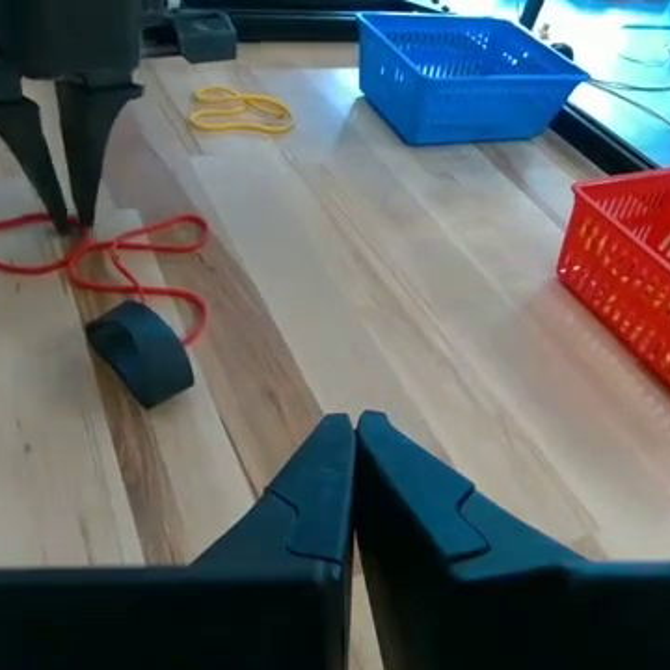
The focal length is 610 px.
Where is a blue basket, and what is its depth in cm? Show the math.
Location: (466, 82)
Edges: (360, 79), (587, 79)
Size in the image = 587 − 360 = 227 px
True size ≈ 16.8 cm
Distance from the camera = focal length × true size ÷ size in the image = 610 × 16.8 ÷ 227 = 45.1 cm
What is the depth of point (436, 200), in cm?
40.2
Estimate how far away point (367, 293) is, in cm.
32.5
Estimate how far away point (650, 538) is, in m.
0.25
